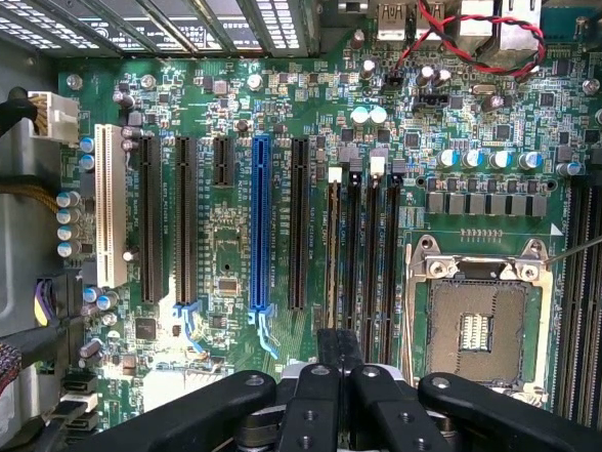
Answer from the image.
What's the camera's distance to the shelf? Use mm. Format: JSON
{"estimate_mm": null}
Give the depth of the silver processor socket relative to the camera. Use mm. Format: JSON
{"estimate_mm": 213}
